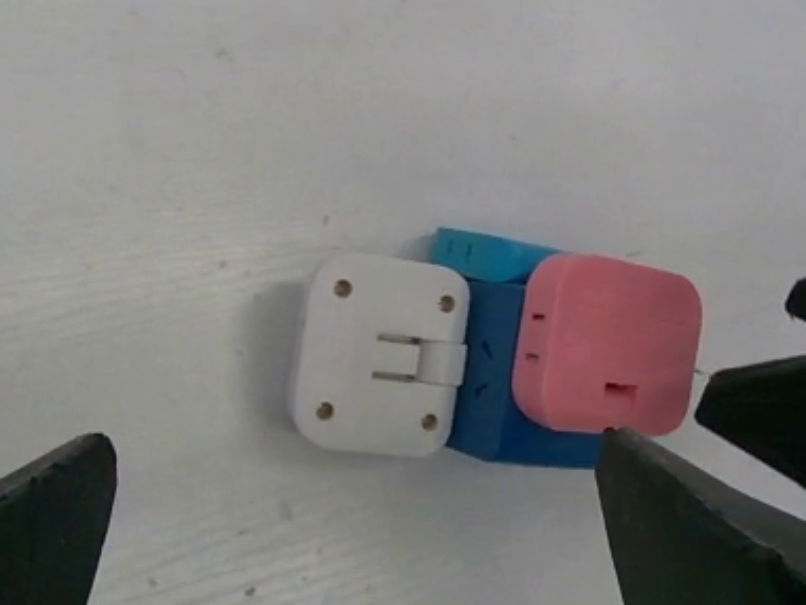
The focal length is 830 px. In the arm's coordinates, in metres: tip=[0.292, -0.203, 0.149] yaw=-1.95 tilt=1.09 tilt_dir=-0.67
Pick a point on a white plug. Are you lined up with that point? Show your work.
White plug: at (377, 375)
Spot straight below the gripper: (169, 446)
Error right in the image ≈ 0.060 m
Error up in the image ≈ 0.023 m
Image right, in the arm's axes = (cos(yaw), sin(yaw)) = (cos(-1.95), sin(-1.95)) = (-0.370, -0.929)
Image up, in the arm's axes = (-sin(yaw), cos(yaw)) = (0.929, -0.370)
Move = error right × image right + error up × image up = 0.060 × (-0.370, -0.929) + 0.023 × (0.929, -0.370) = (-0.001, -0.064) m
Target = tip + move = (0.292, -0.203) + (-0.001, -0.064) = (0.291, -0.267) m
Length of the move = √((-0.001)² + (-0.064)²) = 0.064 m
Lined up (within 0.02 m)? 0.064 ≥ 0.02, so no
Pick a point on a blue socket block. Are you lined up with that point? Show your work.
Blue socket block: at (496, 432)
Spot straight below the gripper: (169, 446)
Error right in the image ≈ 0.090 m
Error up in the image ≈ 0.005 m
Image right, in the arm's axes = (cos(yaw), sin(yaw)) = (cos(-1.95), sin(-1.95)) = (-0.370, -0.929)
Image up, in the arm's axes = (-sin(yaw), cos(yaw)) = (0.929, -0.370)
Move = error right × image right + error up × image up = 0.090 × (-0.370, -0.929) + 0.005 × (0.929, -0.370) = (-0.029, -0.085) m
Target = tip + move = (0.292, -0.203) + (-0.029, -0.085) = (0.263, -0.288) m
Length of the move = √((-0.029)² + (-0.085)²) = 0.090 m
Lined up (within 0.02 m)? 0.090 ≥ 0.02, so no
